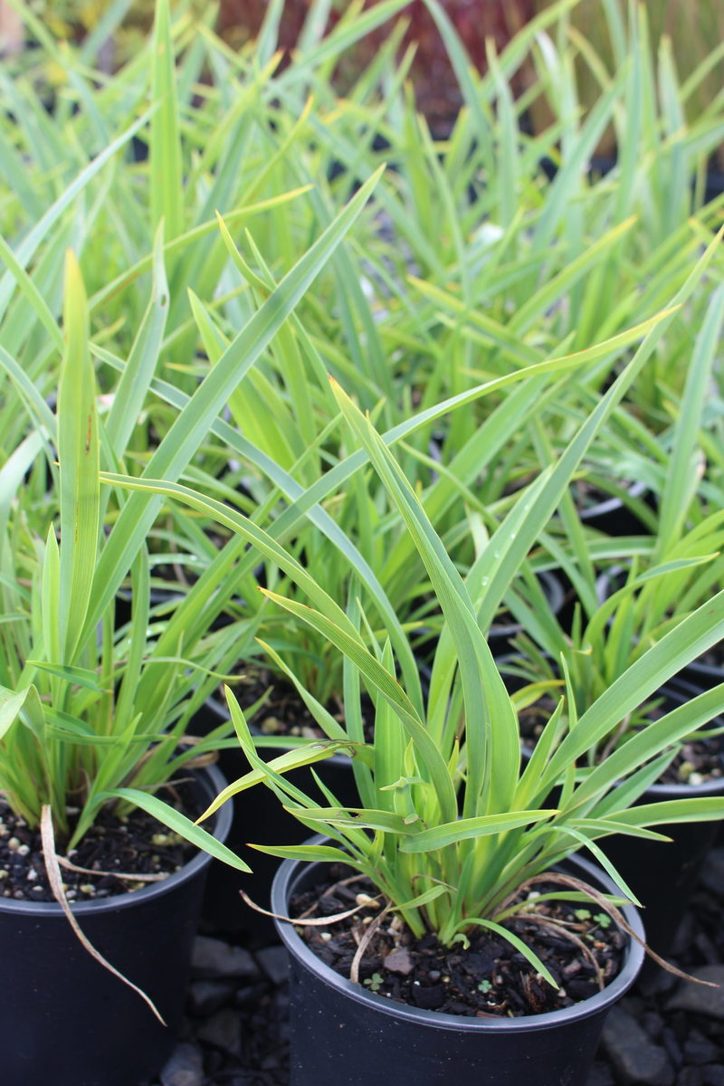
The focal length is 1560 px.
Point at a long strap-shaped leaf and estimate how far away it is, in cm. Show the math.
Position in the image: (214, 402)
Edge pixels: (83, 636), (380, 167)
Apparent span = sqrt((380 - 83)^2 + (636 - 167)^2) = 555 px
Actual span ≈ 25.3 cm
Distance from the camera = focal length * actual span / apparent span = 1560 * 25.3 / 555 = 71.1 cm
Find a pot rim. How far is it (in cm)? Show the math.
Position in the image: (437, 1016)
Edge pixels: (281, 938), (626, 987)
Apparent span = sqrt((626 - 281)^2 + (987 - 938)^2) = 348 px
Actual span ≈ 15.0 cm
Distance from the camera = focal length * actual span / apparent span = 1560 * 15.0 / 348 = 67.2 cm
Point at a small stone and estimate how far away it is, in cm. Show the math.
Position in the image: (221, 960)
Edge pixels: (192, 954), (257, 968)
Apparent span = sqrt((257 - 192)^2 + (968 - 954)^2) = 66 px
Actual span ≈ 3.8 cm
Distance from the camera = focal length * actual span / apparent span = 1560 * 3.8 / 66 = 89.8 cm
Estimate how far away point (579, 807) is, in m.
0.710
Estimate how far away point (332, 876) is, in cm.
76.3
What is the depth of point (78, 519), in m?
0.661
